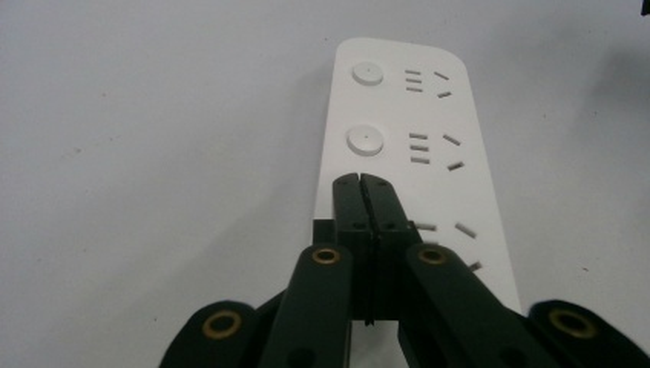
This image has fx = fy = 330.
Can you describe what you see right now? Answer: A dark gripper with its fingers close together is in front of a white power strip with round buttons and socket slots, lying on a pale surface.
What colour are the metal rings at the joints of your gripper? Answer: Gold or brass
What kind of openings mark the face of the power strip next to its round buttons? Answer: Groups of narrow slots
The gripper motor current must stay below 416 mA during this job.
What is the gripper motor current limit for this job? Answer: 416 mA
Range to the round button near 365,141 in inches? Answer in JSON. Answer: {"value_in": 5.1}
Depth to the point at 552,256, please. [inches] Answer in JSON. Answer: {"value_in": 5.7}
